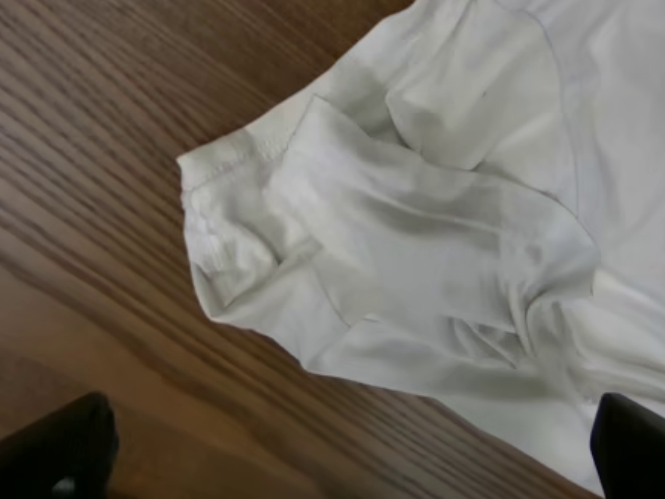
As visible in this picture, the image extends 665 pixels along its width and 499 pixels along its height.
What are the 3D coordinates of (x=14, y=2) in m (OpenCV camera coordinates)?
(-0.113, -0.088, 0.179)

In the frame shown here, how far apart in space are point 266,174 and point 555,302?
0.537ft

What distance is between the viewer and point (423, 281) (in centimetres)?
24.4

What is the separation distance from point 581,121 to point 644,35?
1.60 inches

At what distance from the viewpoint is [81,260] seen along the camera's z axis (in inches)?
8.95

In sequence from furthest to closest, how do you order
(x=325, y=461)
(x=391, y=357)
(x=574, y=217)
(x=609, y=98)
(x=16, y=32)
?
(x=325, y=461)
(x=391, y=357)
(x=574, y=217)
(x=609, y=98)
(x=16, y=32)

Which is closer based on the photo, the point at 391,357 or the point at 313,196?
the point at 313,196

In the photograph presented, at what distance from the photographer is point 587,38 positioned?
19.5cm

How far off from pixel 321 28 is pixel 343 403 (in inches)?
7.61

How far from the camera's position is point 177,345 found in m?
0.252

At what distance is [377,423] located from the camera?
287 mm

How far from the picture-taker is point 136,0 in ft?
0.593

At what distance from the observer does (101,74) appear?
0.191 m

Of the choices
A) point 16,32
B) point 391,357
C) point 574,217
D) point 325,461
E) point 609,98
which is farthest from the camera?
point 325,461

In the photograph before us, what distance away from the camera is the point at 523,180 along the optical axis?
0.222 metres

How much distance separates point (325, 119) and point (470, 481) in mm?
250

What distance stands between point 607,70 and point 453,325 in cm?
13.9

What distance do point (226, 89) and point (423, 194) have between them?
9.5cm

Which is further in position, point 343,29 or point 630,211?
point 630,211

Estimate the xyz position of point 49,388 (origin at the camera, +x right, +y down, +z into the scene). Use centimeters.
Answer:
(-14.4, 7.1, 26.0)

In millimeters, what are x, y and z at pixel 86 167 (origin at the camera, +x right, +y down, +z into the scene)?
(-101, -34, 208)

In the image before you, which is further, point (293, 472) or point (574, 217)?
point (293, 472)

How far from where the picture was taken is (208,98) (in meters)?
0.198
